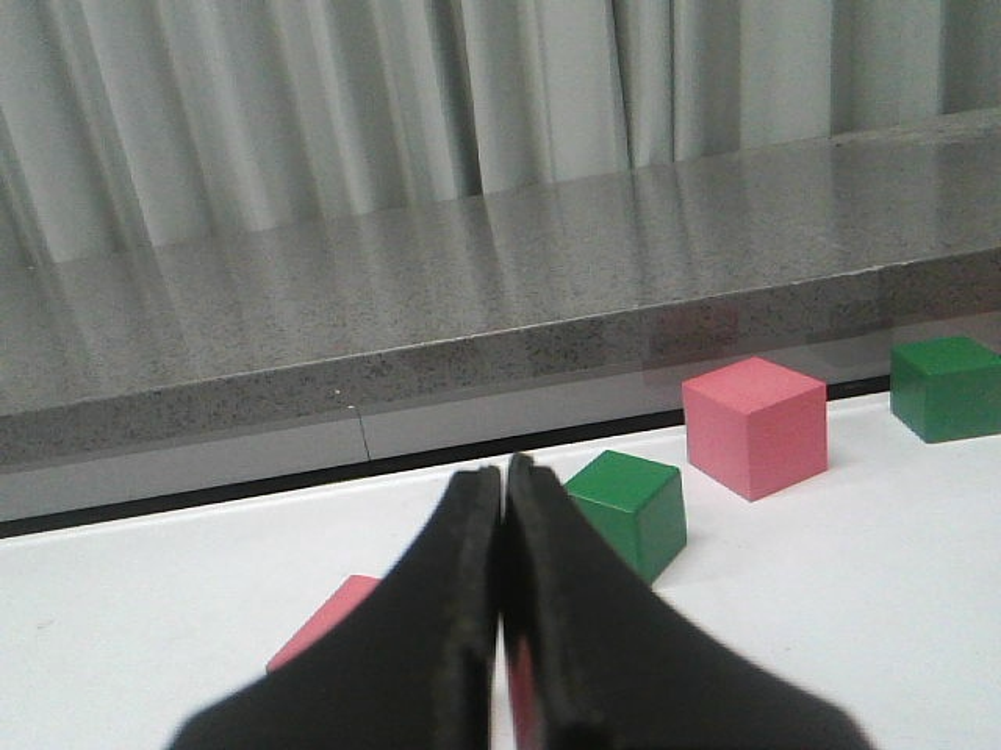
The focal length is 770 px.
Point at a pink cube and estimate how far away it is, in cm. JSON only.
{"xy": [756, 413], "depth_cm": 44.5}
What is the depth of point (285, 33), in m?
1.074
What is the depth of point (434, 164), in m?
1.114
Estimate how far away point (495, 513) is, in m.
0.107
